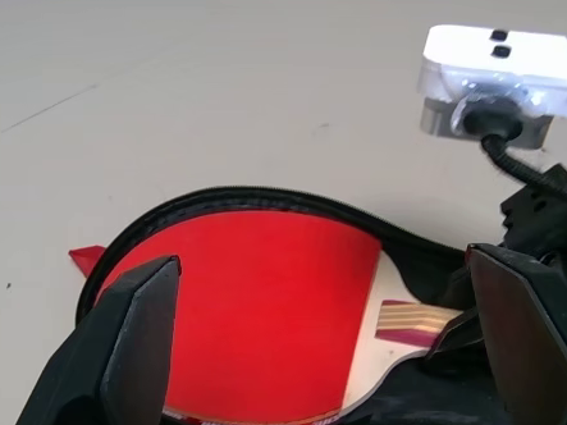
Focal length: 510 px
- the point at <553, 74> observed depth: 17.6 cm
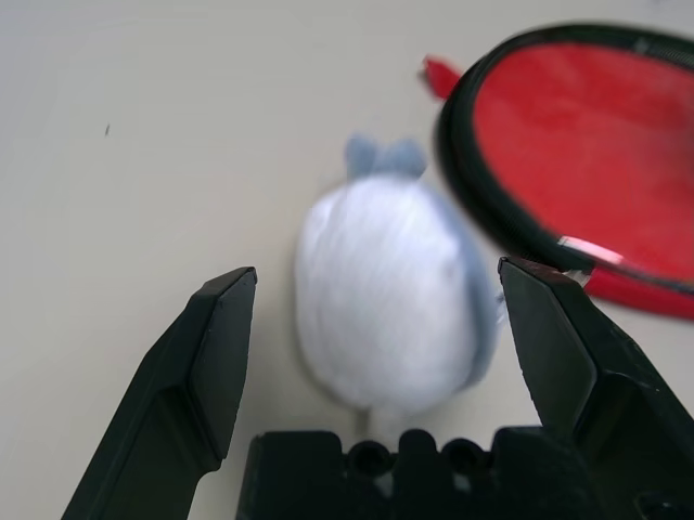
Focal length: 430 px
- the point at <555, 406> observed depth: 9.1 cm
